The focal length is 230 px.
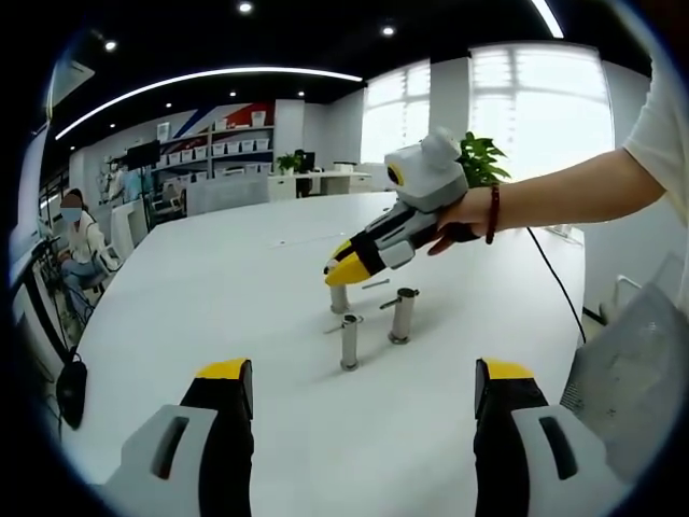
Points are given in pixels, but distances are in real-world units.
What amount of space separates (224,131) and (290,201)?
4574mm

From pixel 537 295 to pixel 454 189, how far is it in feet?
1.050

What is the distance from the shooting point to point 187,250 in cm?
47.3

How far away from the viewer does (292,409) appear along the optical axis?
0.542ft

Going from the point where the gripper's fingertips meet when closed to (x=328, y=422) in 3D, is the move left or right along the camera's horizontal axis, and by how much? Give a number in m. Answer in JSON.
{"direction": "left", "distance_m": 0.030}

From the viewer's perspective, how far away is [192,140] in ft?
11.437

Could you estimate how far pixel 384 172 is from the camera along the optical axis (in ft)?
12.018

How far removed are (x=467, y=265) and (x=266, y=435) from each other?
46.6 cm

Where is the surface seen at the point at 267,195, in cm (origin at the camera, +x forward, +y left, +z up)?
(104.8, 46.4, 33.9)

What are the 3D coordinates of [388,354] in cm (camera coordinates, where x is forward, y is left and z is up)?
(23.5, -3.1, -10.1)

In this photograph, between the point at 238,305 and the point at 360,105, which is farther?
the point at 360,105

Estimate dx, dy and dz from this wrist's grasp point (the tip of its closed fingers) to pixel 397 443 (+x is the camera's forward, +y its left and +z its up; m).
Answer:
(0.025, -0.027, -0.087)

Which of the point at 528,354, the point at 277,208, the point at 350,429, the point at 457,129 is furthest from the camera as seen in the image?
the point at 457,129

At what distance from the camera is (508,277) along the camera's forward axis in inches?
16.10

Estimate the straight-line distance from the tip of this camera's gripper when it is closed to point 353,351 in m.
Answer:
0.095

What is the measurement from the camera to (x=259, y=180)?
1.010 meters

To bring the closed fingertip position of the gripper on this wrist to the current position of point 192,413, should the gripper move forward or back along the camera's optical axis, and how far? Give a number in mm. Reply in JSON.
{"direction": "back", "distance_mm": 66}

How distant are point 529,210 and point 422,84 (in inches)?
141.83

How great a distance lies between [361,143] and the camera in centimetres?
407.3

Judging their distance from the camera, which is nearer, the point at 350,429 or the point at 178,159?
the point at 350,429

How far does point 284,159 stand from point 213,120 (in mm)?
2905

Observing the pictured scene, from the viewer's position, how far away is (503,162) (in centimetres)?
193.9

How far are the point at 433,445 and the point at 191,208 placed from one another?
120.8 cm

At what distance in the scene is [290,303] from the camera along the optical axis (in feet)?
1.027

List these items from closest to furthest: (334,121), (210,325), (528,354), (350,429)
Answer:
(350,429) → (528,354) → (210,325) → (334,121)

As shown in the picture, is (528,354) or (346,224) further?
(346,224)

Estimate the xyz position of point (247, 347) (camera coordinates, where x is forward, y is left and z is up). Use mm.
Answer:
(228, 130, -98)
